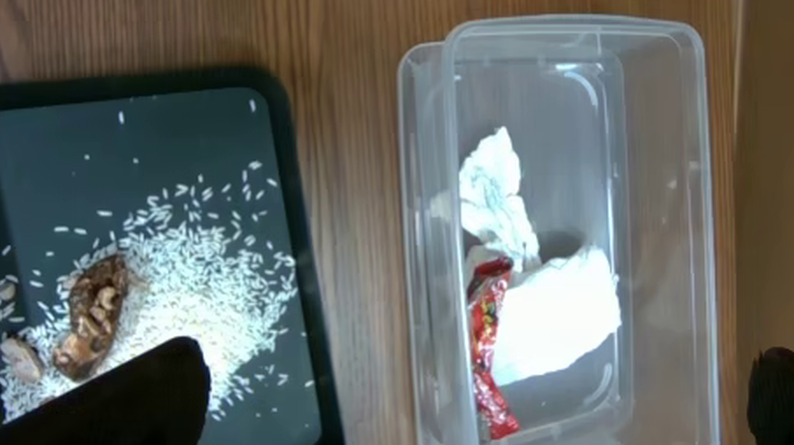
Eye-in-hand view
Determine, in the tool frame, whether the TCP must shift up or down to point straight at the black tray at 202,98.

In the gripper frame, the vertical direction toward the black tray at 202,98 is down.

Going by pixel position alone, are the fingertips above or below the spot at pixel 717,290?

The fingertips appear below the spot at pixel 717,290 in the picture.

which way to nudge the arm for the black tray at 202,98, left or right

To center on the black tray at 202,98, the arm must translate left.

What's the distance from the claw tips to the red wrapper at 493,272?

The Euclidean distance from the gripper fingertips to the red wrapper at 493,272 is 288 millimeters.

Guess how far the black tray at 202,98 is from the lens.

From the look of it, the black tray at 202,98 is 355 millimeters from the camera.

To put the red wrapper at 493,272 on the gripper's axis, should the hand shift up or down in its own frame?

In the end effector's frame, the vertical direction toward the red wrapper at 493,272 is down.

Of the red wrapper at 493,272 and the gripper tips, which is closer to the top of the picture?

The red wrapper at 493,272 is nearer the top of the picture than the gripper tips.

